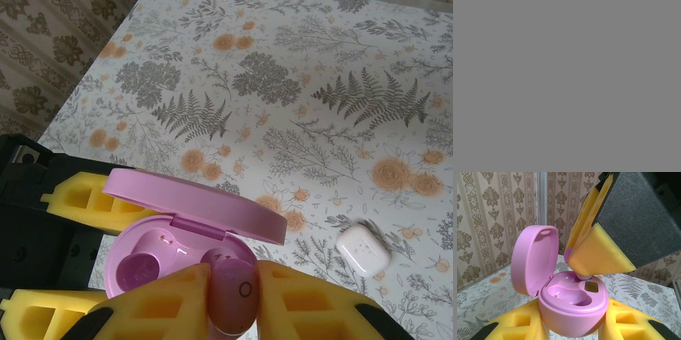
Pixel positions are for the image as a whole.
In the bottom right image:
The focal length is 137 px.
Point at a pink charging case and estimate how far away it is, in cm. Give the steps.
Position in the image: (561, 311)
Edge pixels: (517, 238), (597, 329)
Apparent span = √((597 - 517)² + (329 - 238)²) = 121 px
Physical span ≈ 5.9 cm
Depth = focal length · physical span / apparent span = 137 · 5.9 / 121 = 6.7 cm
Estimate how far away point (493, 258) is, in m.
0.60
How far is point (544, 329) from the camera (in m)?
0.07
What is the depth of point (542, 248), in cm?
9.7
